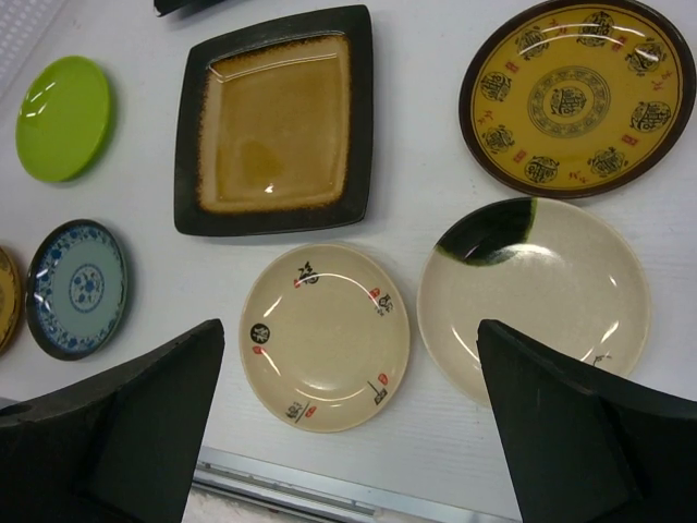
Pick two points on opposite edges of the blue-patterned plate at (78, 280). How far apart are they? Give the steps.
Real size ≈ 14.7 cm
Edges: (76, 220), (76, 359)
Apparent size = 359 − 220 = 139 px
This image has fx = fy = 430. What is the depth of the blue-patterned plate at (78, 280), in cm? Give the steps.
Depth = focal length × real size ÷ apparent size = 430 × 14.7 ÷ 139 = 45.5 cm
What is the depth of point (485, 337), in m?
0.141
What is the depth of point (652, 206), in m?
0.285
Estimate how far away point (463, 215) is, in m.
0.330
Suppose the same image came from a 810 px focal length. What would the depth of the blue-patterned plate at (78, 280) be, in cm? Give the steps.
Depth = focal length × real size ÷ apparent size = 810 × 14.7 ÷ 139 = 85.7 cm
